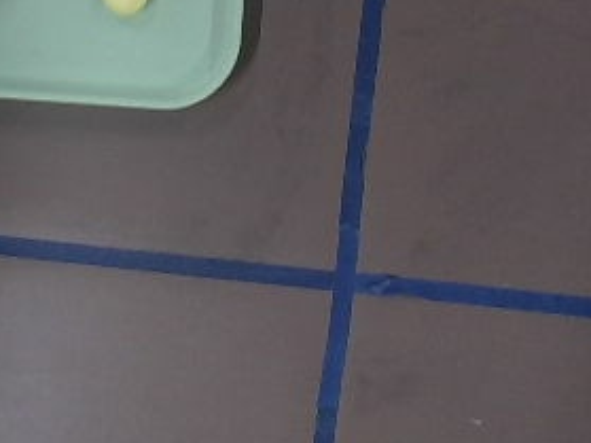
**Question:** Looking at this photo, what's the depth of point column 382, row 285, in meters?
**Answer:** About 0.471 metres

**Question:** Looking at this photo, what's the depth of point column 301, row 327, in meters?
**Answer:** About 0.474 metres

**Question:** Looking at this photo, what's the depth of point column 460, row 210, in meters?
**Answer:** About 0.467 metres

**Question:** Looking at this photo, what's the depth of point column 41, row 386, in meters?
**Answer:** About 0.479 metres

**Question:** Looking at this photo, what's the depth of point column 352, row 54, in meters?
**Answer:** About 0.461 metres

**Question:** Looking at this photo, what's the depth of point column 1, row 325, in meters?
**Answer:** About 0.477 metres

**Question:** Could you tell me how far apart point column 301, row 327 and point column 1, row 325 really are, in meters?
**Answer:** About 0.147 metres

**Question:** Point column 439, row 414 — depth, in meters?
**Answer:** About 0.476 metres

